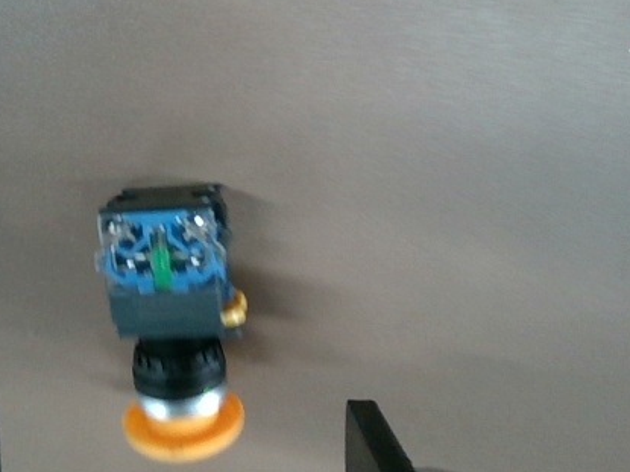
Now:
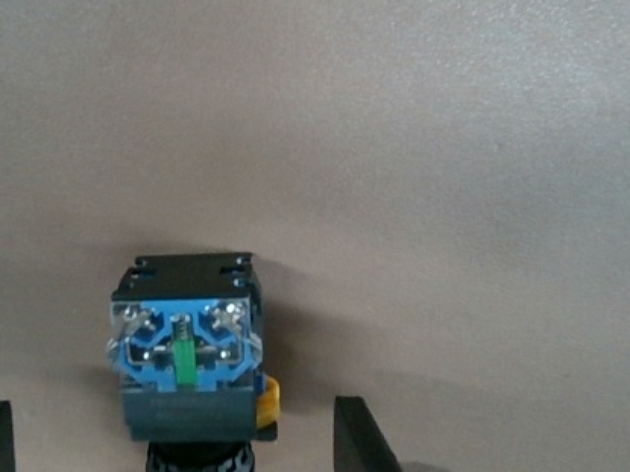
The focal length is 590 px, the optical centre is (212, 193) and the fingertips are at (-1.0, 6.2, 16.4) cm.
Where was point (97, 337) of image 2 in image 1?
[91, 261]
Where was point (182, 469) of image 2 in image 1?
[161, 363]
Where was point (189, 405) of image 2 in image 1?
[165, 306]
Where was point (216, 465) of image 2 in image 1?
[189, 358]
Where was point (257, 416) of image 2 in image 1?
[224, 316]
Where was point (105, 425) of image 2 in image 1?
[99, 341]
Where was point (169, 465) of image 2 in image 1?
[150, 359]
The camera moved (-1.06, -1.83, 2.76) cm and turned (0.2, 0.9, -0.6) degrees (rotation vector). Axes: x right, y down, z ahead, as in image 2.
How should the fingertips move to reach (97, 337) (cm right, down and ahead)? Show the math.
Match in image 1: (91, 261)
Lens distortion: small
Without the rotation = (91, 261) rotated by (-0.2, -0.9, 0.6) degrees = (81, 262)
Parallax in y = 262 - 337 = -75 px
Pixels from centre = 262 - 193 = 69 px
Depth = (focal length * move down - pixels from centre * move ahead) / parallax = (590 * (-1.83) - 69 * 2.76) / (-75) = (-1079.7 - 190.44) / (-75) = -1270.14 / (-75) = 16.9 cm
Right of the camera = (x - centre x) * depth / focal length = (97 - 212) * 16.9 / 590 = -3.3 cm
Down from the camera = (y - centre y) * depth / focal length = (337 - 193) * 16.9 / 590 = 4.1 cm
Offset = (right, down, depth) - fingertips = (-3.3, 4.1, 16.9) - (-1.0, 6.2, 16.4) = (-2.3, -2.1, 0.5) cm
Between the fingers? no
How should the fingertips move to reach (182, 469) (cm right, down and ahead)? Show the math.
Match in image 1: (161, 363)
Lens distortion: small
Without the rotation = (161, 363) rotated by (-0.2, -0.9, 0.6) degrees = (150, 365)
Parallax in y = 365 - 469 = -104 px
Pixels from centre = 365 - 193 = 172 px
Depth = (focal length * move down - pixels from centre * move ahead) / parallax = (590 * (-1.83) - 172 * 2.76) / (-104) = (-1079.7 - 474.72) / (-104) = -1554.42 / (-104) = 14.9 cm
Right of the camera = (x - centre x) * depth / focal length = (182 - 212) * 14.9 / 590 = -0.8 cm
Down from the camera = (y - centre y) * depth / focal length = (469 - 193) * 14.9 / 590 = 7.0 cm
Offset = (right, down, depth) - fingertips = (-0.8, 7.0, 14.9) - (-1.0, 6.2, 16.4) = (0.2, 0.8, -1.5) cm
Between the fingers? yes
